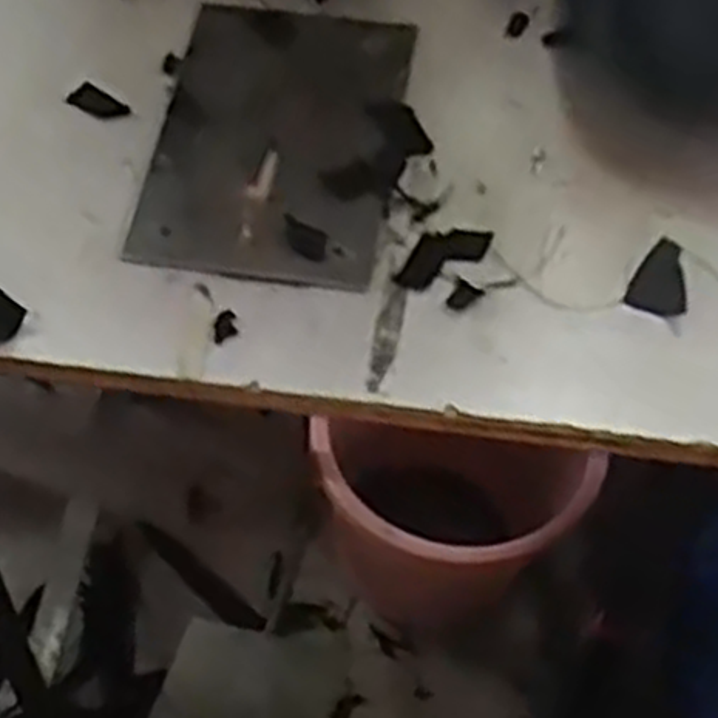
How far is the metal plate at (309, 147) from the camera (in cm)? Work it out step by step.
Endpoints: (167, 111), (418, 145)
Actual size ~ 10.0 cm
Size in pixels = sqrt((418 - 167)**2 + (145 - 111)**2) = 253 px
Focal length ~ 1170 px
Depth = focal length * actual size / size in pixels = 1170 * 10.0 / 253 = 46.2 cm
